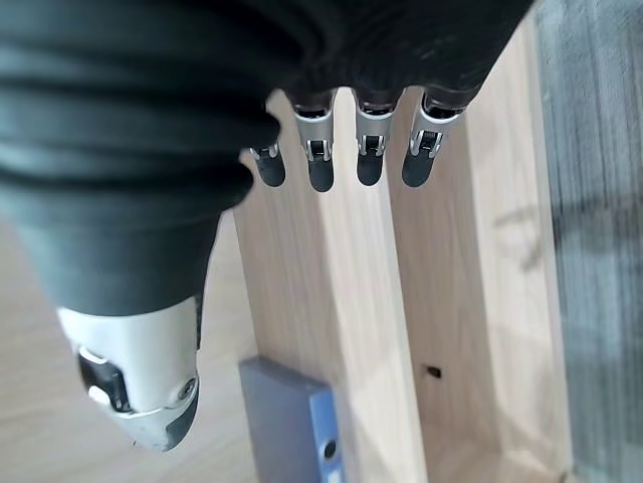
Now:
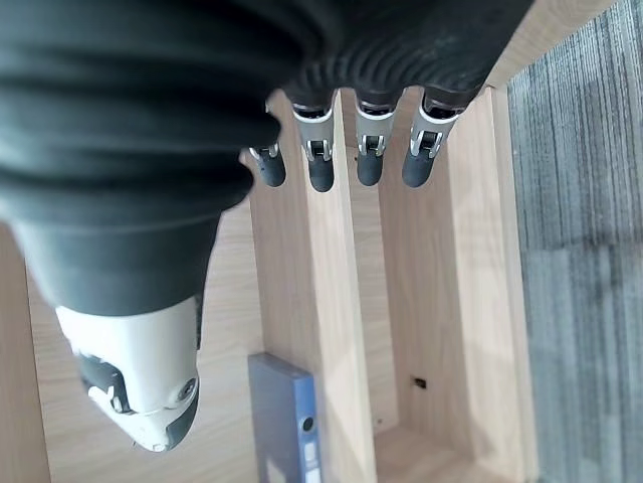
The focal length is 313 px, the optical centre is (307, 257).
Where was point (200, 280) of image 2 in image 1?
on the gripper
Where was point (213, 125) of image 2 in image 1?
on the gripper
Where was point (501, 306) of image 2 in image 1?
[536, 281]
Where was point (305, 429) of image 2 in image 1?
[327, 455]
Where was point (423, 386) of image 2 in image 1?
[438, 376]
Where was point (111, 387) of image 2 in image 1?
on the gripper
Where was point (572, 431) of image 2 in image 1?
[613, 414]
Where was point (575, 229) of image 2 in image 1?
[621, 186]
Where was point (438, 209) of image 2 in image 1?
[453, 171]
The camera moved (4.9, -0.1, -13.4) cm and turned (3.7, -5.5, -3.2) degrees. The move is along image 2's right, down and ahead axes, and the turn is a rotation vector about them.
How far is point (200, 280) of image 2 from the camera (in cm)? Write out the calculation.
Match in image 1: it moves with the camera, so can't triangulate
Depth by eye ≈ 7.2 cm
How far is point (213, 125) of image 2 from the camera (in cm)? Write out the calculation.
Match in image 1: it moves with the camera, so can't triangulate
Depth by eye ≈ 5.3 cm
